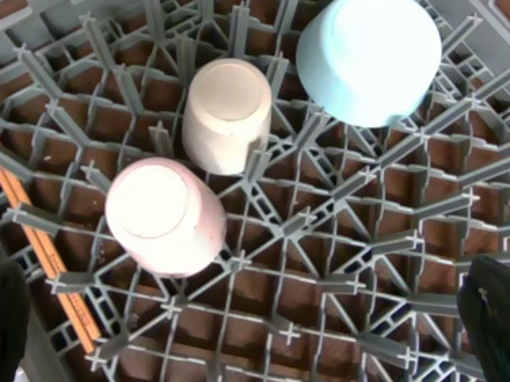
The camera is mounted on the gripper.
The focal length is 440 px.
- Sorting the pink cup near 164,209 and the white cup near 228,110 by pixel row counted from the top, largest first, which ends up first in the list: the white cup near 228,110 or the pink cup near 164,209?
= the pink cup
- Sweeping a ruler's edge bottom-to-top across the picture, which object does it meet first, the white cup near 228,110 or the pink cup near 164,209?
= the pink cup
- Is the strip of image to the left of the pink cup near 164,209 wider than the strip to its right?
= no
